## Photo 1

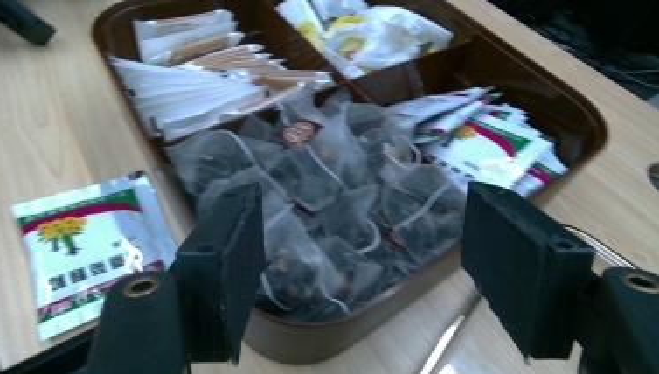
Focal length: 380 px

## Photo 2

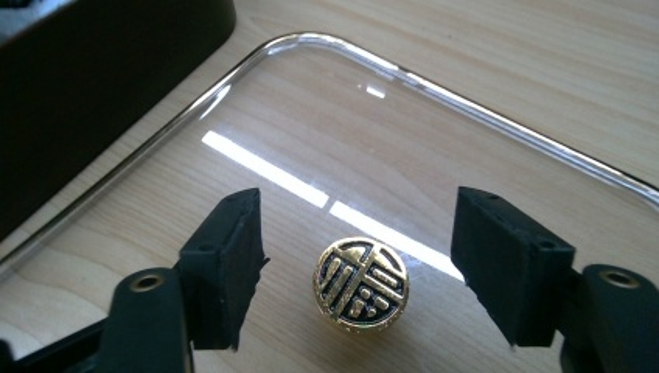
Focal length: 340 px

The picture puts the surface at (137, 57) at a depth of 6.5 inches.
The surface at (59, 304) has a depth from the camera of 5.4 inches.
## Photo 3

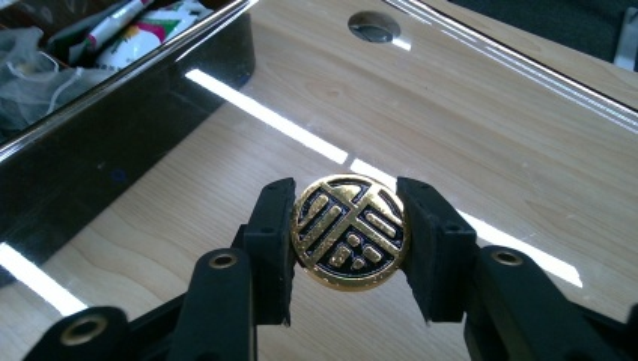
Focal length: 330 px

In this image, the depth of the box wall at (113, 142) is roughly 7.1 inches.
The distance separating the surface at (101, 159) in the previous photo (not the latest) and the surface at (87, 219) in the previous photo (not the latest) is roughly 1.3 inches.
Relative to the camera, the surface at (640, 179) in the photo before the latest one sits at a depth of 6.7 inches.
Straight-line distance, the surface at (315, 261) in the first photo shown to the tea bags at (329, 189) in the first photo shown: 1.6 inches.
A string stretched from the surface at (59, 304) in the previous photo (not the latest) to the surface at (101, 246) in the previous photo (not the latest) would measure 1.0 inches.
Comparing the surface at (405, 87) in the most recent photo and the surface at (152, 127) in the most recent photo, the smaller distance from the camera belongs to the surface at (152, 127) in the most recent photo.
